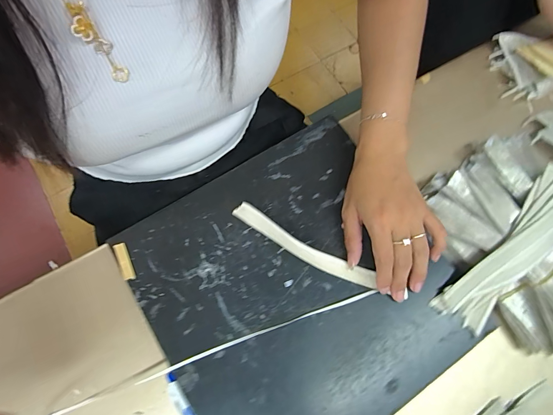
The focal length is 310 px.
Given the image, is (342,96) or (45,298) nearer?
(45,298)

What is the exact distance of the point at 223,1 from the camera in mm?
195

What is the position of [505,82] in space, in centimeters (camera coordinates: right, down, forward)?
(32.0, -17.4, 43.0)

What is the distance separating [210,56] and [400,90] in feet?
0.684

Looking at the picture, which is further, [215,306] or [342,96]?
[342,96]

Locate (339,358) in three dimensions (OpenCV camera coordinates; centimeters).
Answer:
(6.2, 15.0, 30.9)

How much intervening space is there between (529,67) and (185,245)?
0.504 m

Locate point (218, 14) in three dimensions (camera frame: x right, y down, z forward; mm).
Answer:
(-37, -123, 200)

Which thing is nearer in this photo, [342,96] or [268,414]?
[268,414]

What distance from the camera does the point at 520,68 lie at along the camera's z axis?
16.49 inches

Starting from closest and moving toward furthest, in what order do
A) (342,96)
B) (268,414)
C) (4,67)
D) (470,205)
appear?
(4,67) < (268,414) < (470,205) < (342,96)

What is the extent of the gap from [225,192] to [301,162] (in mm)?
99

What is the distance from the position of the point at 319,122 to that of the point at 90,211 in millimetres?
356

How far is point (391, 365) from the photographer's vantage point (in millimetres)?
309

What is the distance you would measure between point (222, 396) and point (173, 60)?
29.2cm

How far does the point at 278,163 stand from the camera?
0.375 metres

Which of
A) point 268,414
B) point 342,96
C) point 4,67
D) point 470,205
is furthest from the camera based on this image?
point 342,96

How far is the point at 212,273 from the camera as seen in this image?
13.22 inches

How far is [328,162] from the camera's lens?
37.7cm

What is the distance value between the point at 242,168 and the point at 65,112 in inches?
7.77

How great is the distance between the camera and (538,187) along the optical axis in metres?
0.352

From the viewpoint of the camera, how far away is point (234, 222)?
35.4 cm

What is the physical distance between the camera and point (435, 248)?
0.317 m
